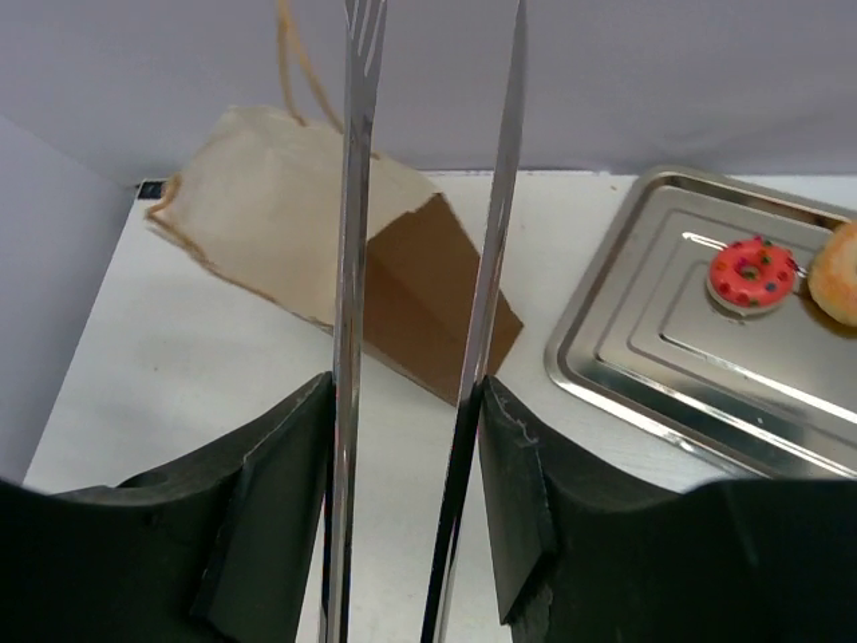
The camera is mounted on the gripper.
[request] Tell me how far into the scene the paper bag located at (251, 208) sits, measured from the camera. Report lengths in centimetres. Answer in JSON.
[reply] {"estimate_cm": 46.3}
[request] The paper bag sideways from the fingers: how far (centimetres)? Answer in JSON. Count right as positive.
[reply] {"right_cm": -15.3}
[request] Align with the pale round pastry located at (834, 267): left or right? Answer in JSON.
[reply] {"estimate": "right"}
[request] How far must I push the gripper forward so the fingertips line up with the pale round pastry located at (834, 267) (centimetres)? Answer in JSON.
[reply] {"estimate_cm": 23.2}
